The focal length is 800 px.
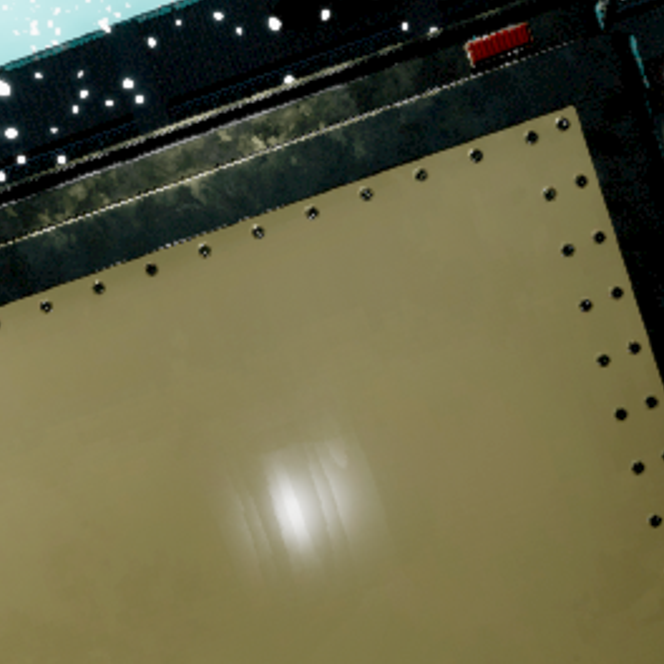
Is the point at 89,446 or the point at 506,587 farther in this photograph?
the point at 89,446

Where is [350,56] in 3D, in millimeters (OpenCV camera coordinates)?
(742, -7509, 23559)

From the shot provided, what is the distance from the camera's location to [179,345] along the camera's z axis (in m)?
1.80

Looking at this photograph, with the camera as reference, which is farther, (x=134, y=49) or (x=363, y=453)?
(x=134, y=49)

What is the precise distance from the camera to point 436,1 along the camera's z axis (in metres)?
22.8

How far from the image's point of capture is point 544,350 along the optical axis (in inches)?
64.6

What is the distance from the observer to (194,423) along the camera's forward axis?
70.6 inches

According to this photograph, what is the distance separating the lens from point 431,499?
168cm

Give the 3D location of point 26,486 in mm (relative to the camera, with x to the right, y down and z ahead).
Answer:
(-642, 345, 1868)

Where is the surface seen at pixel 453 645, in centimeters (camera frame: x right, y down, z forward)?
(27, 68, 166)

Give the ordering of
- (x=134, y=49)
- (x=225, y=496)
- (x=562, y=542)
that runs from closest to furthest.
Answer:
(x=562, y=542) → (x=225, y=496) → (x=134, y=49)

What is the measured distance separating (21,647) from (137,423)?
567 mm

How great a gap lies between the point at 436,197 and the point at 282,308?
0.40 metres

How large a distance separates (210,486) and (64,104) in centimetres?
2513

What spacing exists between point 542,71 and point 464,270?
426 millimetres

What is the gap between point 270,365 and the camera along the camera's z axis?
1.76m

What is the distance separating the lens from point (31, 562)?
1.86m

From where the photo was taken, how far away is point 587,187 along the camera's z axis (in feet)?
5.36

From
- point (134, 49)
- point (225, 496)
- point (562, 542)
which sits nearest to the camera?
point (562, 542)

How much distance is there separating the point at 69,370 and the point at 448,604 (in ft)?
3.13

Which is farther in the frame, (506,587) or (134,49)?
(134,49)

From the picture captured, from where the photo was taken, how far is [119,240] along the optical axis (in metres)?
1.82

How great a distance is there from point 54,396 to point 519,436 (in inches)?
39.3
